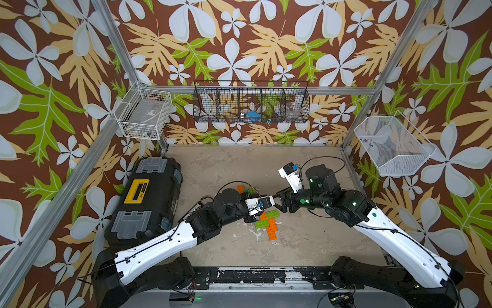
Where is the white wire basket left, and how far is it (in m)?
(142, 114), 0.868 m
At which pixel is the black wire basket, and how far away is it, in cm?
(277, 102), 98.8 cm
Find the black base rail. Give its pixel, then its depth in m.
(321, 277), 0.757 m
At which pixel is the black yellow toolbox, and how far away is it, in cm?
(145, 211), 74.4 cm
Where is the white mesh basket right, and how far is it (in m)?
(387, 141), 0.895 m
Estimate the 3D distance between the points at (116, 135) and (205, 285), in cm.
72.0
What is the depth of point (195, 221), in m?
0.523
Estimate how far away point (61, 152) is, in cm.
55.5
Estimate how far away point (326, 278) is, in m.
0.757
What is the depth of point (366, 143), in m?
0.905
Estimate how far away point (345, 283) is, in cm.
65.5
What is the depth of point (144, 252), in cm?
44.2
